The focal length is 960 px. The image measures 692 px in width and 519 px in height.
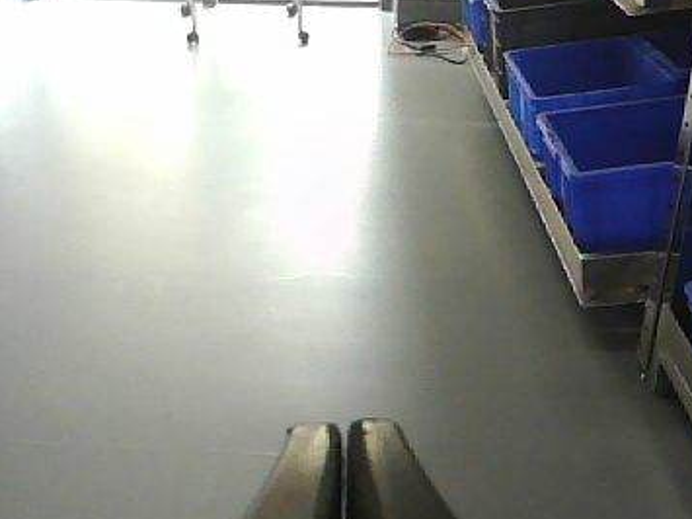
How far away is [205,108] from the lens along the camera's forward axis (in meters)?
3.238

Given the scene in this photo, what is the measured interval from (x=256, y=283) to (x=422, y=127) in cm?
110.6

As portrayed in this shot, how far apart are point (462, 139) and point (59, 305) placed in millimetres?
1384

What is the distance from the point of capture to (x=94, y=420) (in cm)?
169.5

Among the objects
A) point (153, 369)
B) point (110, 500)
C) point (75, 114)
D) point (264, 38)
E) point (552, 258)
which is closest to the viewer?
point (110, 500)

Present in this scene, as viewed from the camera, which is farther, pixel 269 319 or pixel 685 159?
pixel 269 319

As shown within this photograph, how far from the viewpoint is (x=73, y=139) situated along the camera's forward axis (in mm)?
2952

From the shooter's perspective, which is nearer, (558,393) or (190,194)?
(558,393)

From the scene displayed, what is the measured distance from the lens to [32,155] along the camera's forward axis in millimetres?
2836

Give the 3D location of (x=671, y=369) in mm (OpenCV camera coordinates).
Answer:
(556, 188, 1658)

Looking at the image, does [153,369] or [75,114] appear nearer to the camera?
[153,369]

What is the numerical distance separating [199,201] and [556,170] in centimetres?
100.6

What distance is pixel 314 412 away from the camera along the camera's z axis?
1.721m

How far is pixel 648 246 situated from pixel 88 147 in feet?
5.774

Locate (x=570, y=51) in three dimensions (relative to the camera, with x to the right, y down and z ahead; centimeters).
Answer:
(57.7, -53.5, 248.6)

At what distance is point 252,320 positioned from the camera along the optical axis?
1.999 metres

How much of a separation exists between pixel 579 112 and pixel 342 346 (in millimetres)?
702

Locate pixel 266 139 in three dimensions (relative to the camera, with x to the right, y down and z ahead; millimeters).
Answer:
(-247, -371, 2974)

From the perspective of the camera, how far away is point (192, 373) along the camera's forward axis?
5.986 ft

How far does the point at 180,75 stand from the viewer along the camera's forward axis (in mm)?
3574

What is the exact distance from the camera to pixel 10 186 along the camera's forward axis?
103.49 inches

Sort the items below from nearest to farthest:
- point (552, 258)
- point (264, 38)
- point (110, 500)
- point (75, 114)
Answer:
point (110, 500) → point (552, 258) → point (75, 114) → point (264, 38)

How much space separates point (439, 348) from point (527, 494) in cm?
43.6
